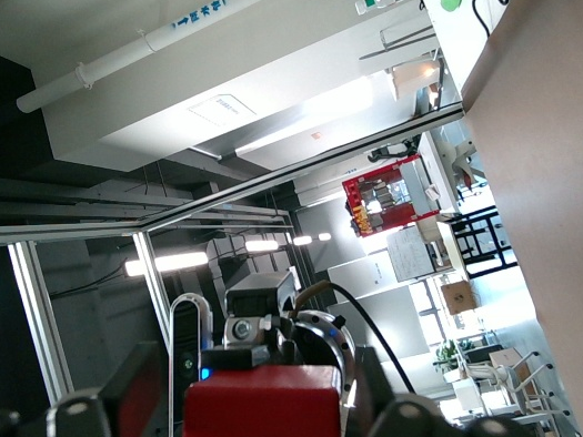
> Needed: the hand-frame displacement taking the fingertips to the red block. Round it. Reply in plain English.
To get to the red block: 0 cm to the right, 3 cm down and 1 cm forward.
